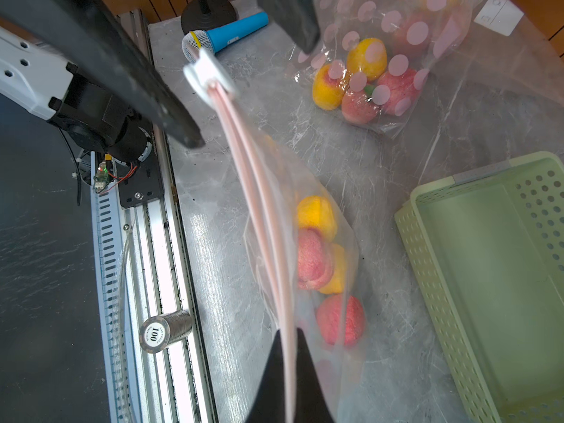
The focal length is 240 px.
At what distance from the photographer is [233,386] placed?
13.51 inches

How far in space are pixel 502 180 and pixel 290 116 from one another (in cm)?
35.5

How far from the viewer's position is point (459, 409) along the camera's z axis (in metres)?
0.316

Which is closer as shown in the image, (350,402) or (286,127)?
(350,402)

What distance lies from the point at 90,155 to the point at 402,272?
56.3 cm

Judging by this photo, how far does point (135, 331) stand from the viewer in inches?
14.49

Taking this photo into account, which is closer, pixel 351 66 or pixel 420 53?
pixel 420 53

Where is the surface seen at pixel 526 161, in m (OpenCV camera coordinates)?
(0.325, -0.061, 0.302)

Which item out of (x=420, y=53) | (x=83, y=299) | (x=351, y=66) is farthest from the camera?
(x=83, y=299)

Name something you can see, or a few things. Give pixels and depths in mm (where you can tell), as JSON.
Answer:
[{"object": "empty green perforated basket", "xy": [523, 278], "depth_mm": 342}, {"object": "white slider", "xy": [209, 71]}]

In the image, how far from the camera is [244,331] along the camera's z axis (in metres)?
0.358

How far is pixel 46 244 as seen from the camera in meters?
0.407

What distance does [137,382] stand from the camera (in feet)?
1.166

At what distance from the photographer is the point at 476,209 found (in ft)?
1.210

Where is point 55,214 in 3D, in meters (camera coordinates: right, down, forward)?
(-0.386, 0.004, 0.418)

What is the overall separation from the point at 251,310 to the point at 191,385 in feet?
0.416

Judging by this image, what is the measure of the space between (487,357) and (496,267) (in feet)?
0.391

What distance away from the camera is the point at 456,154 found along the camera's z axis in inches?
15.59
